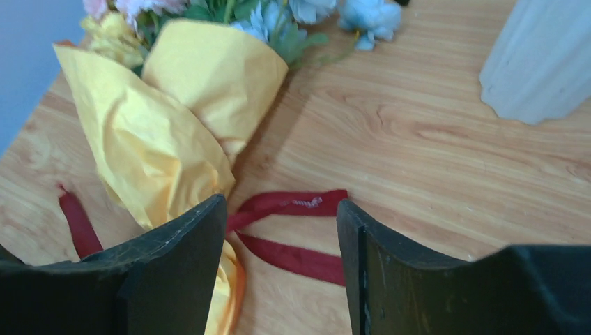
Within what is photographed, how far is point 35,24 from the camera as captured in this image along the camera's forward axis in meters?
0.48

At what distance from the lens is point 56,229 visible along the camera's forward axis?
37.6 cm

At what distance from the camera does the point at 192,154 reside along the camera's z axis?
0.767 feet

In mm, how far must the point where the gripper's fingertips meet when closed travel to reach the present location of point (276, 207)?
161

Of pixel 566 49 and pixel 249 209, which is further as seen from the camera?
pixel 249 209

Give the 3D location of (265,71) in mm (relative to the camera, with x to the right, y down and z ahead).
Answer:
(-25, -86, 273)

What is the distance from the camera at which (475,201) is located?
263 millimetres

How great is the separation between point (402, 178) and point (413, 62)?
0.13 m

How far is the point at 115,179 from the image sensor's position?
235 millimetres

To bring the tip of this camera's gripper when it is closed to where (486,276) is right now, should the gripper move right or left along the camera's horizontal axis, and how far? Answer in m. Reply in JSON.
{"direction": "right", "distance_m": 0.032}

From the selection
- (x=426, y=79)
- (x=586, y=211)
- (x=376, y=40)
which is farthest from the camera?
(x=376, y=40)

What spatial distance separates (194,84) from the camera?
244 mm

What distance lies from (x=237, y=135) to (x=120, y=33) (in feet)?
0.71

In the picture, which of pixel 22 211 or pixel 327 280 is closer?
pixel 327 280

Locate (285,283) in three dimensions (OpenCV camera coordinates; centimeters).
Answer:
(-0.7, 11.0, 28.1)

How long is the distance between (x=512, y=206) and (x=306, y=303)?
198 millimetres

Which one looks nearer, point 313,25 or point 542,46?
point 542,46

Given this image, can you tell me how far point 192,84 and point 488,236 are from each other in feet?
0.91

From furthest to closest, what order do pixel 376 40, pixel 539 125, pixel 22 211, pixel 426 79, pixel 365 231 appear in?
pixel 22 211 → pixel 376 40 → pixel 426 79 → pixel 539 125 → pixel 365 231

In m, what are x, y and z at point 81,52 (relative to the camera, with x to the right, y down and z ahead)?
(-0.180, -0.097, 0.253)

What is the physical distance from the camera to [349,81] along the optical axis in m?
0.34

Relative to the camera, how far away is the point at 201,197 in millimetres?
256

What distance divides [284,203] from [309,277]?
0.248ft

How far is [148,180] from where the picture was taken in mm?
243

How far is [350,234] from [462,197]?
0.668 feet

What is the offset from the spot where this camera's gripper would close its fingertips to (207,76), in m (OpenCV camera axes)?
(-0.064, -0.091, 0.094)

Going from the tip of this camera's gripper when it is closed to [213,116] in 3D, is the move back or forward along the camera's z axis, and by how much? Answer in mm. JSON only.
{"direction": "forward", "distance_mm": 105}
